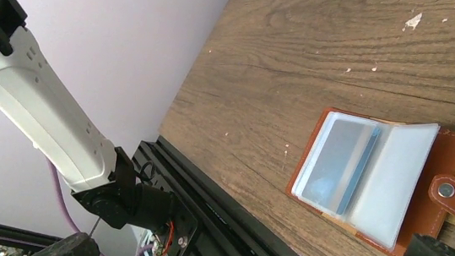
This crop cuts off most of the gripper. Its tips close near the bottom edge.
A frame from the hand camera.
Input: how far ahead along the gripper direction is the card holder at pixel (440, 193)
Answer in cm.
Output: 11.0
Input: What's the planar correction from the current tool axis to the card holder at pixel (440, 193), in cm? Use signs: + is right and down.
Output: (12.6, 5.6)
